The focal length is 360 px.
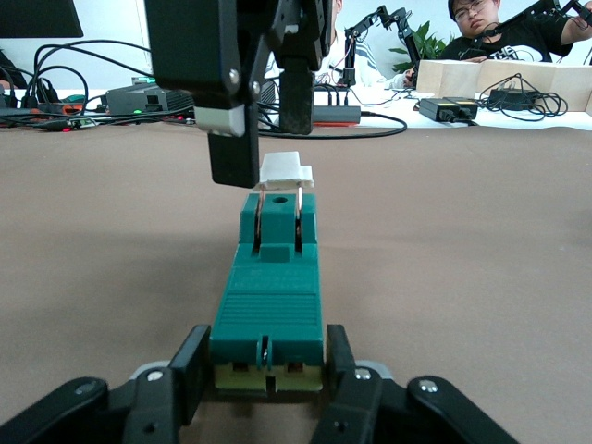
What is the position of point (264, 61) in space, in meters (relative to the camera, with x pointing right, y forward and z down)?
(-0.015, 0.157, -0.072)

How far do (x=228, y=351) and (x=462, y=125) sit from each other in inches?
25.33

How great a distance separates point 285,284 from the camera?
6.34 inches

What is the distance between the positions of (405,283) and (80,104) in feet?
2.625

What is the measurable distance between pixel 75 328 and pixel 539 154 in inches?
20.33

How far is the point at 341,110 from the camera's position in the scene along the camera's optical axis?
63.5 centimetres

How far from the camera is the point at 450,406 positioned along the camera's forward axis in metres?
0.099

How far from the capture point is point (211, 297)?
0.201m

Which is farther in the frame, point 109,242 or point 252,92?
point 109,242

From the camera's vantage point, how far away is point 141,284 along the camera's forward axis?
0.696ft

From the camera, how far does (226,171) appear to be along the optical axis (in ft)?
0.596

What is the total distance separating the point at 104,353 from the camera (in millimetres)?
164

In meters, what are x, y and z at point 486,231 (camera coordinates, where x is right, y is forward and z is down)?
(0.140, 0.267, 0.004)

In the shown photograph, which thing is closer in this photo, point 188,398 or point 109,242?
point 188,398

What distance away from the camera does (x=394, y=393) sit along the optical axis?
4.48 inches

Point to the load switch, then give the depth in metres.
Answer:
(268,301), 0.152 metres

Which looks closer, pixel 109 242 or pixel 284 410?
pixel 284 410

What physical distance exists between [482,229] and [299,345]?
7.86 inches
